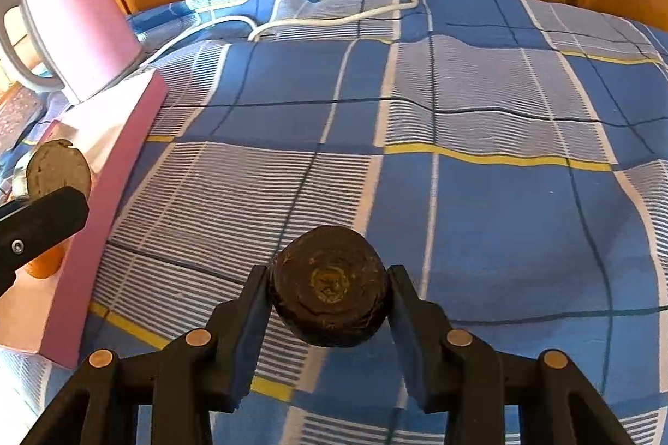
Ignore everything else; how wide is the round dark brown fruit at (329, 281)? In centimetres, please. 3.7
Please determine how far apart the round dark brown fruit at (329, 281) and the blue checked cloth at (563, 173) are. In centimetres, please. 16.2
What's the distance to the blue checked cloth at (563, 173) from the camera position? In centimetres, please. 16.8
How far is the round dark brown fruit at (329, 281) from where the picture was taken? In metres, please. 0.102
